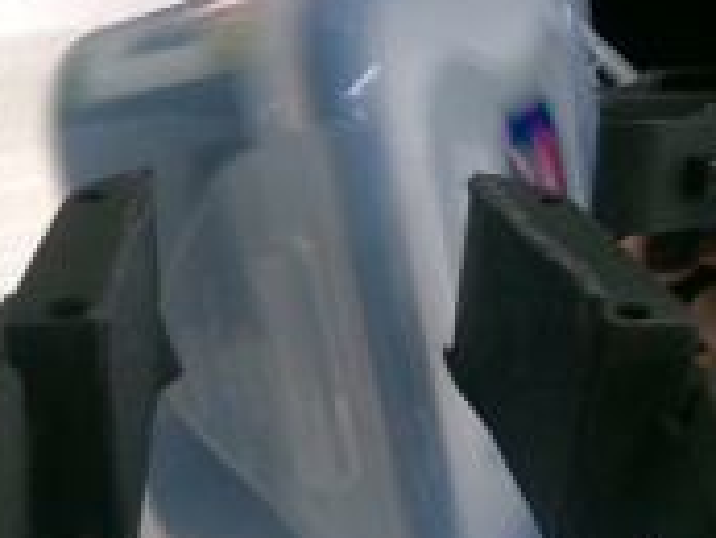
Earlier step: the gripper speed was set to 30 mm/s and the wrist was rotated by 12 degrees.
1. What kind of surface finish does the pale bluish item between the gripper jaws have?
Smooth and shiny, partly translucent
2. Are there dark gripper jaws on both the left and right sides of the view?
Yes, a dark gripper jaw is visible on each side.
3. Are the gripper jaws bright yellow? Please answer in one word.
No
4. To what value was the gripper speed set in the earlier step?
30 mm/s
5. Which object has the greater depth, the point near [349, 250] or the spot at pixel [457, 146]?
The spot at pixel [457, 146].
